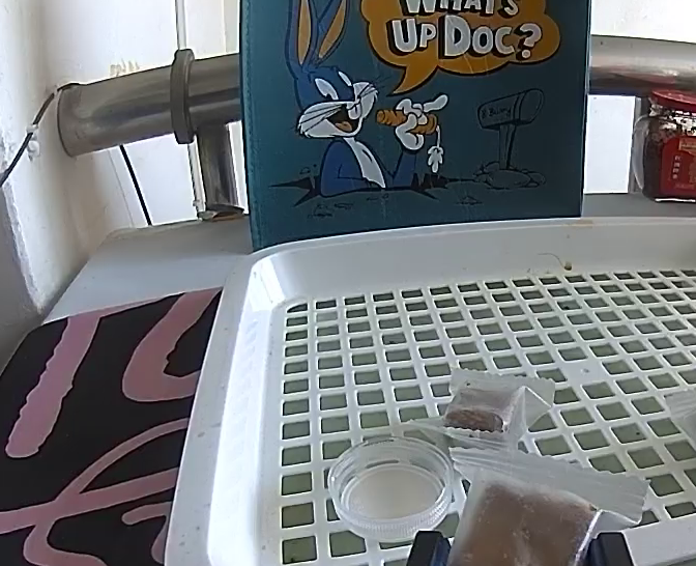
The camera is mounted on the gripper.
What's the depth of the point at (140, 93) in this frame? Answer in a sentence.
Along the camera's viewing axis, the point at (140, 93) is 0.510 meters out.
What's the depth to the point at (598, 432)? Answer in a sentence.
In this image, the depth of the point at (598, 432) is roughly 0.222 meters.
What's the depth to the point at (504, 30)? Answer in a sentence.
From the viewpoint of this photo, the point at (504, 30) is 0.436 meters away.
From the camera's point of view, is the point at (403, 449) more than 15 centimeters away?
Yes
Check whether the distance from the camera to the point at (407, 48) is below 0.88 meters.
Yes
